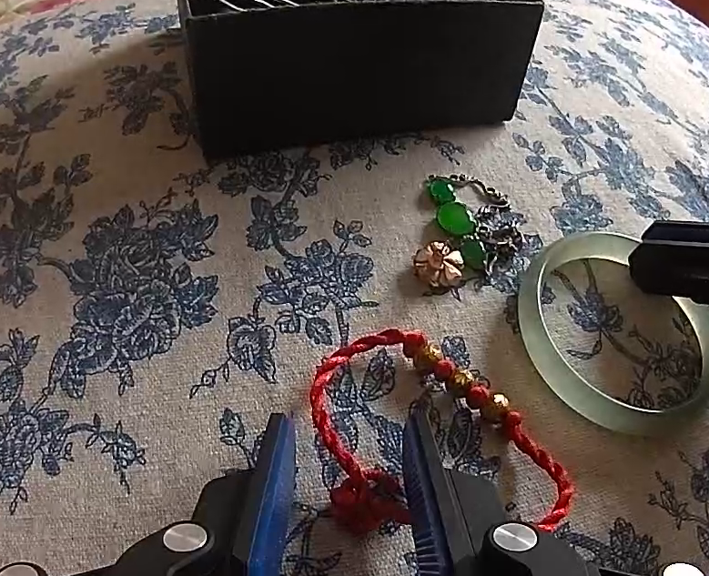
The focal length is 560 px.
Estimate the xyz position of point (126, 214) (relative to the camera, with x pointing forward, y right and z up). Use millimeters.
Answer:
(175, -76, 25)

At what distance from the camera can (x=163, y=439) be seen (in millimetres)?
128

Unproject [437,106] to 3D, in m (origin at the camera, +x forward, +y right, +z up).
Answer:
(0.204, 0.032, 0.069)

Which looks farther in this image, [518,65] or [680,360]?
[518,65]

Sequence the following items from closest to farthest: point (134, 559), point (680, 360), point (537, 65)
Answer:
point (134, 559) → point (680, 360) → point (537, 65)

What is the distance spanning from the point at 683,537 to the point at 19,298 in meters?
0.20

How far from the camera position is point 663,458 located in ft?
0.43

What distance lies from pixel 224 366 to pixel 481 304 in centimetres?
7.5

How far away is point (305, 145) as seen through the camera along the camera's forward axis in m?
0.20

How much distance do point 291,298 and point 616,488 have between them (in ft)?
0.34

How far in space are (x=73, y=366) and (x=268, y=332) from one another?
0.06m

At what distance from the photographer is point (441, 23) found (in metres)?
0.17

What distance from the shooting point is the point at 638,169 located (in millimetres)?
214

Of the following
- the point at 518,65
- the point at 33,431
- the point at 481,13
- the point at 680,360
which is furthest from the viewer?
the point at 518,65

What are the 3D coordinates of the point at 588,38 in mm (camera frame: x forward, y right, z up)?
(297, 143, 152)

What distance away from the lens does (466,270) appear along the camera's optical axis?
17.0cm

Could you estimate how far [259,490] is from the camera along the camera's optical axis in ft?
0.30

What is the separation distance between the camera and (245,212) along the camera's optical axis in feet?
0.58

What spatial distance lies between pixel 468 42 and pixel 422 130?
0.137 ft

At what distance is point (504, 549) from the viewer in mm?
72

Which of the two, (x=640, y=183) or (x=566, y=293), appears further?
(x=640, y=183)

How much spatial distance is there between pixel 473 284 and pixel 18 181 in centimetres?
16.9

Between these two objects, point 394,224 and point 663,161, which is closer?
point 394,224
